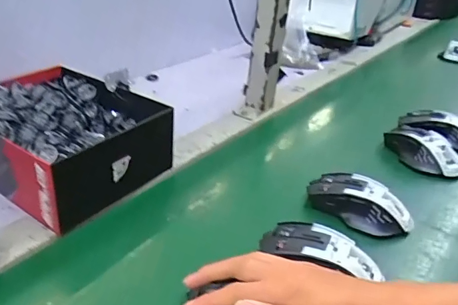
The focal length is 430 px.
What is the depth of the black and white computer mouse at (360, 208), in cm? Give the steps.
Edges: (313, 179), (411, 230)
Actual size ≈ 12.9 cm
Apparent size = √((411 − 313)² + (230 − 179)²) = 110 px
Distance = focal length × actual size / apparent size = 430 × 12.9 / 110 = 50.4 cm
